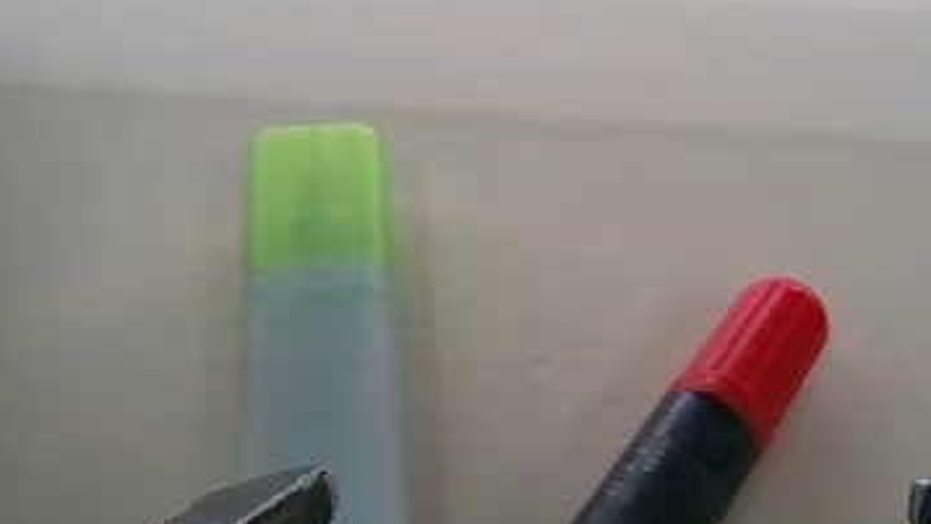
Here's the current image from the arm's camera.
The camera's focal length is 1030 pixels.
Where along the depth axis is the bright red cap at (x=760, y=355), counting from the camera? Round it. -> 16 centimeters
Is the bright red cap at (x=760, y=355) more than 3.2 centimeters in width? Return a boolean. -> False
